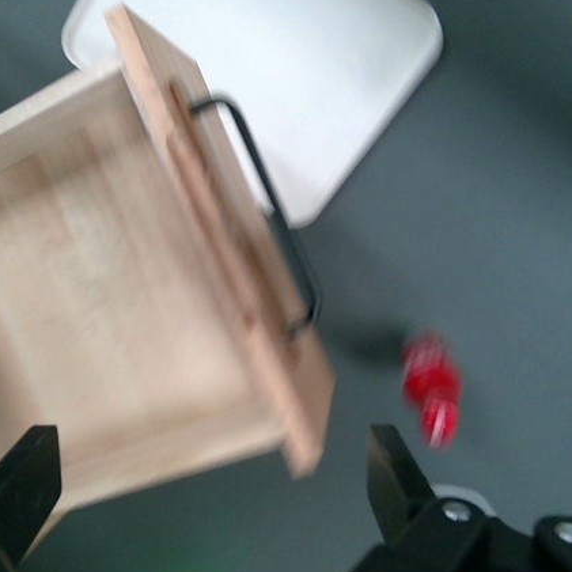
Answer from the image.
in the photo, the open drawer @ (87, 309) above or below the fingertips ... Above.
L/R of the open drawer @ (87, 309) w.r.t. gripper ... Left.
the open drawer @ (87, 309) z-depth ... 39.6 centimeters.
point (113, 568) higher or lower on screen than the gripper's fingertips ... Lower.
